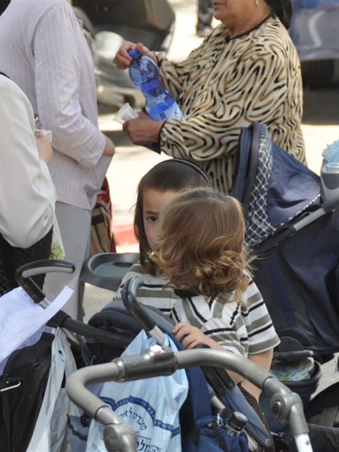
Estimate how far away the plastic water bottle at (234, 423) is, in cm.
491.8
